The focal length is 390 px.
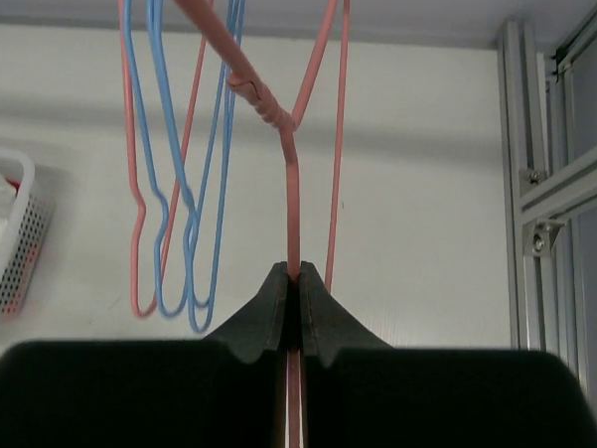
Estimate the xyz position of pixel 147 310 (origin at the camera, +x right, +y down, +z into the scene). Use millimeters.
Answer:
(-213, 122, 544)

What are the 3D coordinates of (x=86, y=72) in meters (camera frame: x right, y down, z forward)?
(-0.370, -0.266, 0.671)

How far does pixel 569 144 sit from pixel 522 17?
0.686 ft

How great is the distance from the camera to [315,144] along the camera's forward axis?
0.60 metres

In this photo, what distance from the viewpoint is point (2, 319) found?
517mm

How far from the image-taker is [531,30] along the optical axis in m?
0.60

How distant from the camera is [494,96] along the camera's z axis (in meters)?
0.60

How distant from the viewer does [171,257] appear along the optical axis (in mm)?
568

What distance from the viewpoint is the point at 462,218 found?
55.4 cm

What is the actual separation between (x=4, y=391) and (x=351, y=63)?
67.7 cm

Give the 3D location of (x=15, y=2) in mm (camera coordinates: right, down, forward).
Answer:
(-519, -406, 704)

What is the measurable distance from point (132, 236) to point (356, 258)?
0.33 metres

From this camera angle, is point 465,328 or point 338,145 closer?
point 465,328

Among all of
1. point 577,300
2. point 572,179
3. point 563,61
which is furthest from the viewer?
point 563,61

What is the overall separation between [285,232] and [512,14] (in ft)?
1.58

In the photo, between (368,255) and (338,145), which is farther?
(338,145)

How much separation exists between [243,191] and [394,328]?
293 millimetres

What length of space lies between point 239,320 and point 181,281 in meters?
0.50

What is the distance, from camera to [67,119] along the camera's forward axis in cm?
64.7

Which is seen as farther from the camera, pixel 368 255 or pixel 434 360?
pixel 368 255

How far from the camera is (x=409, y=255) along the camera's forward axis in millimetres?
544

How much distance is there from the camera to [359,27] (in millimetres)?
651

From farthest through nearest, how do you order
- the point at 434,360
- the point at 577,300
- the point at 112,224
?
1. the point at 112,224
2. the point at 577,300
3. the point at 434,360
